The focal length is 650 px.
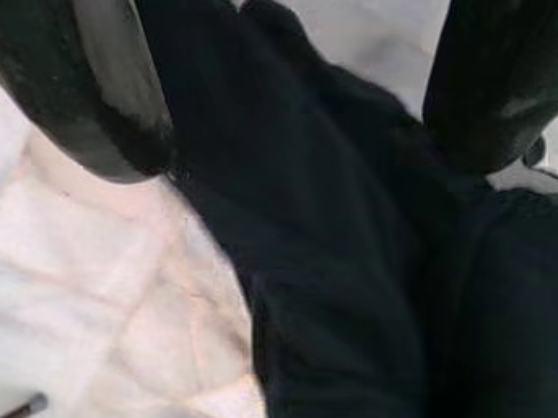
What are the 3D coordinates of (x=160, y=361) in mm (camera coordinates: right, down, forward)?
(-181, 233, 976)

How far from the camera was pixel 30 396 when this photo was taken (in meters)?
0.994

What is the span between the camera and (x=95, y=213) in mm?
889

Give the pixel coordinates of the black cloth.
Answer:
[331,288]

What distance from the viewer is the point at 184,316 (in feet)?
3.120

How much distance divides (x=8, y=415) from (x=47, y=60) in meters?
1.014

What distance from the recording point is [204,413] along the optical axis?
101.7 centimetres

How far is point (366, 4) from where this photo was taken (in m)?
0.788

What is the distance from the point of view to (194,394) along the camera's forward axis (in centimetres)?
100.1

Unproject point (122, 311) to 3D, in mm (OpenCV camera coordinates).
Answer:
(-231, 151, 943)

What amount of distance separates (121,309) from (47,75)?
0.914 metres

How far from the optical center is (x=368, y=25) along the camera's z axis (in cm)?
79.7

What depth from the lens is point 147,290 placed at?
0.932m
